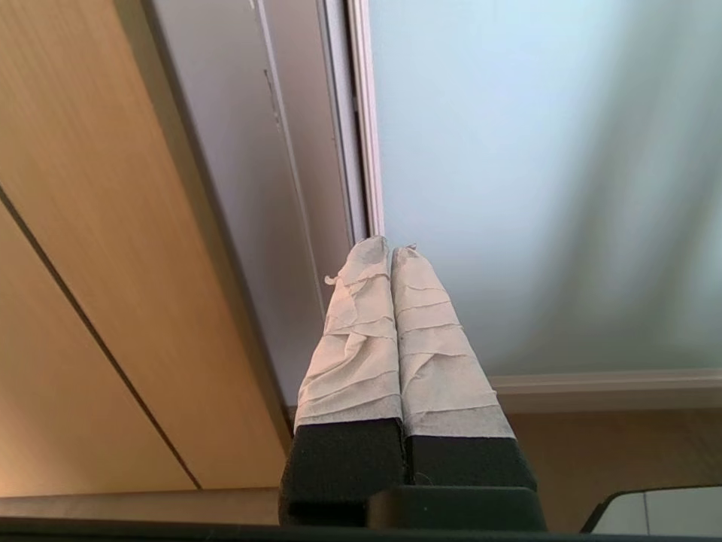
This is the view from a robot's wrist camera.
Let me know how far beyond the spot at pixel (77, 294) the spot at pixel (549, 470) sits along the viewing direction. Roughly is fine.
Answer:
I'd say 0.19m.
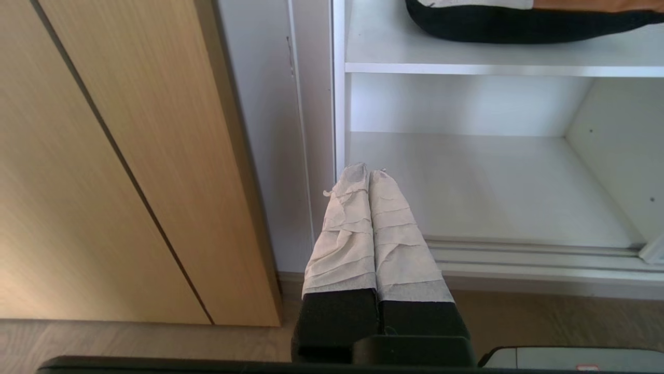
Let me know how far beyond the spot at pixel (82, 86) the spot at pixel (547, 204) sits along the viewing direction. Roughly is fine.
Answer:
I'd say 0.48m.
